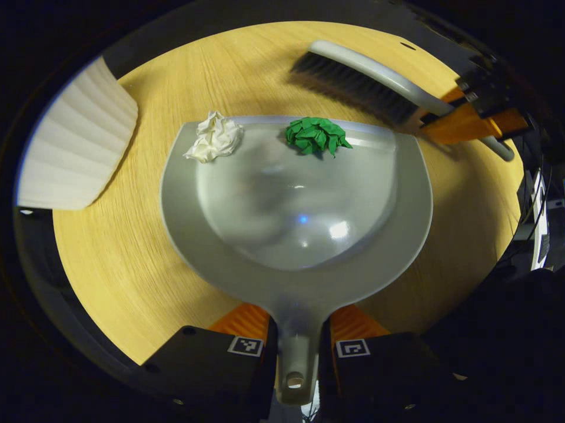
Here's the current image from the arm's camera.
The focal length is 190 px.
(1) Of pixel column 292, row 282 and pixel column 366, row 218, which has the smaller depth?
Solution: pixel column 292, row 282
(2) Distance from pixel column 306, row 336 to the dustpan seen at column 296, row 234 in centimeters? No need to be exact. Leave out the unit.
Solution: 9
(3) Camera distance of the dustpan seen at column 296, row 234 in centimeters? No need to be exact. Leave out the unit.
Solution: 14
